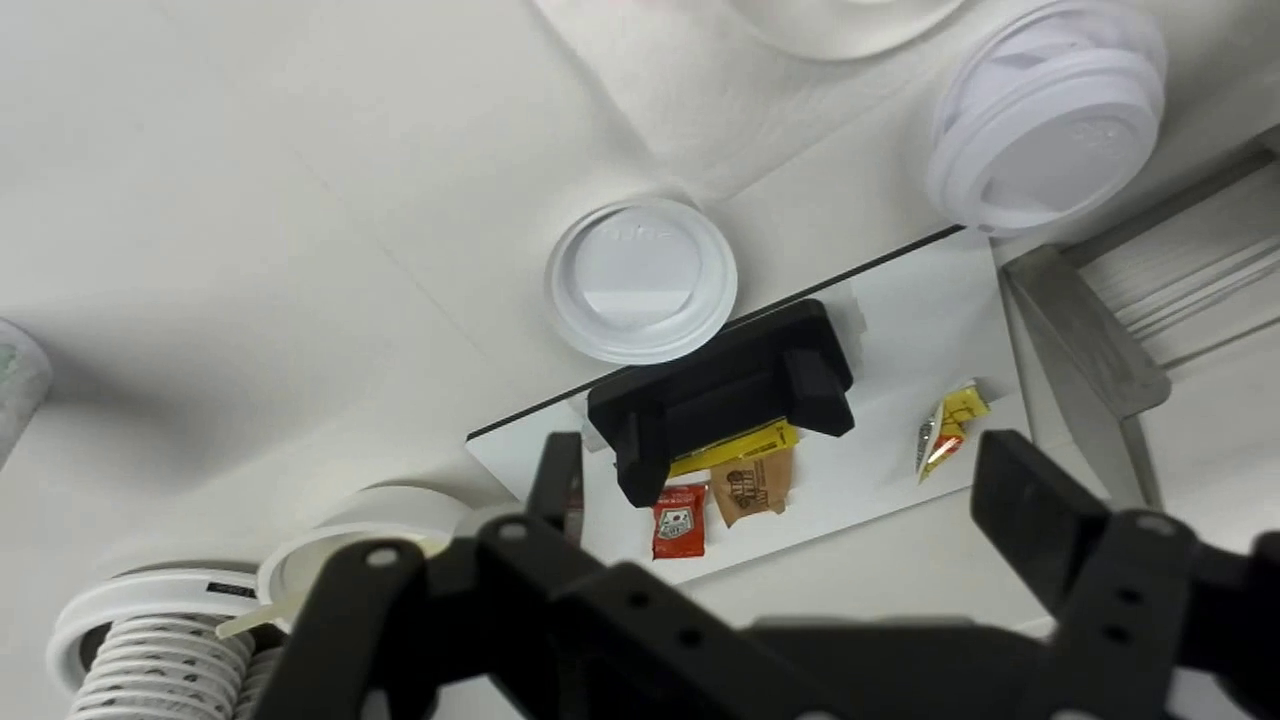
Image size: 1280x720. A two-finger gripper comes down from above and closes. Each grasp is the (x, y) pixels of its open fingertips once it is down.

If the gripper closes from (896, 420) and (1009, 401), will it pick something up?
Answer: No

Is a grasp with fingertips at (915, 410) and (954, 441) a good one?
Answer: Yes

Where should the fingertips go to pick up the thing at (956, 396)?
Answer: [[914, 409], [967, 431]]

